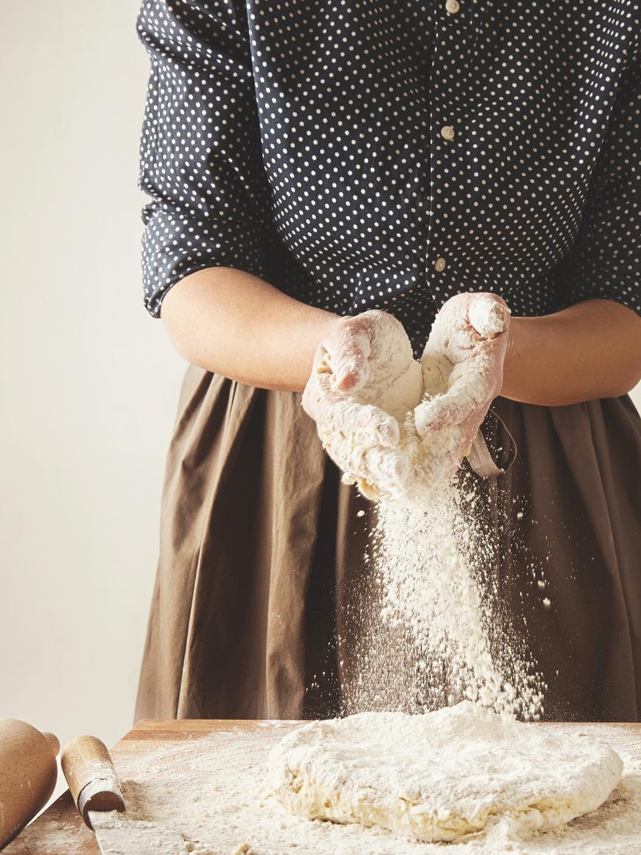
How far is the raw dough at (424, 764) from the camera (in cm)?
76.4
